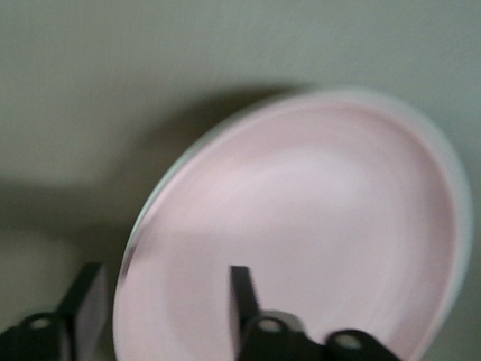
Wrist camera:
> What's the left-right separation from the fingertips to the pale pink plate at (330,191)?
A: left by 78 millimeters B: right by 78 millimeters
B
> Please estimate how far the pale pink plate at (330,191) lies ahead of the gripper tips along its pointing axis.
A: 27 millimeters B: 52 millimeters
B
> Q: Based on the wrist camera image, which vertical direction must the end effector shift to point directly at the pale pink plate at (330,191)?
A: down B: up
B
